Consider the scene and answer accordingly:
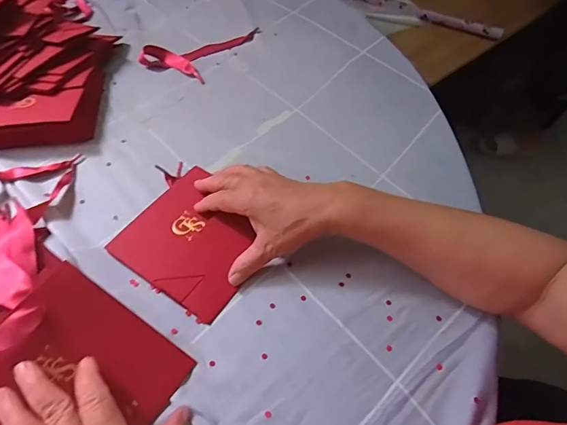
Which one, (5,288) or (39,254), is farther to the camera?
(39,254)

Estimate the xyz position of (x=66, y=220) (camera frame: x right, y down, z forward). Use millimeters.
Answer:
(-237, 9, 448)

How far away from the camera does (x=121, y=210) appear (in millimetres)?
461

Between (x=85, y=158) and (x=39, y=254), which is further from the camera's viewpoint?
(x=85, y=158)

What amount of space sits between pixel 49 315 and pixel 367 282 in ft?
0.91

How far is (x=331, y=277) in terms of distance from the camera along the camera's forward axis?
0.40 meters

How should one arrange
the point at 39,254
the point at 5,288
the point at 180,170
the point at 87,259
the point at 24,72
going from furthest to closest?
the point at 24,72 > the point at 180,170 > the point at 87,259 > the point at 39,254 > the point at 5,288

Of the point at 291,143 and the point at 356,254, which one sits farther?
the point at 291,143

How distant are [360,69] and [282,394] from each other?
0.47 metres

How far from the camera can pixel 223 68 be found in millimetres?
609

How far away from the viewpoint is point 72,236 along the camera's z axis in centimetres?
43.1

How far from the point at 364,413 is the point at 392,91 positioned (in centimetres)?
44.0

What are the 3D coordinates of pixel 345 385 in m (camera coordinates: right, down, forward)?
(0.054, 0.149, 0.346)

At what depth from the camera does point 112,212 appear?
1.503 ft

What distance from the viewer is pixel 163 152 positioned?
512mm

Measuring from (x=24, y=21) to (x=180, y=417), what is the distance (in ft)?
1.84

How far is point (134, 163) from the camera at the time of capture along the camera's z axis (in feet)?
1.65

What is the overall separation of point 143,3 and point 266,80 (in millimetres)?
310

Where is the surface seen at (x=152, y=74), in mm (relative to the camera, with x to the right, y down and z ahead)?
(-193, -204, 602)

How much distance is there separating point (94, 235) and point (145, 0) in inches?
19.74

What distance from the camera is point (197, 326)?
37.7 cm

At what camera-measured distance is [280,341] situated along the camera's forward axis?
14.51 inches

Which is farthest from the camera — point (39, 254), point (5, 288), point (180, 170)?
point (180, 170)
